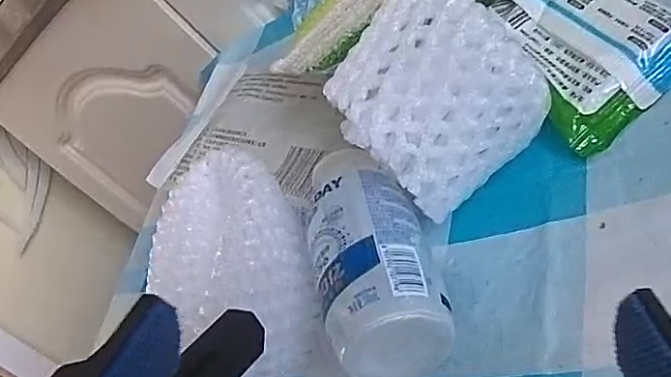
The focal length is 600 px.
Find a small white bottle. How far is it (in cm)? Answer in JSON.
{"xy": [385, 304], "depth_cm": 17.1}
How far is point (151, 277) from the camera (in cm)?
21.5
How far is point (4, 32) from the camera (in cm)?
53.3
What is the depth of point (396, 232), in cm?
19.7
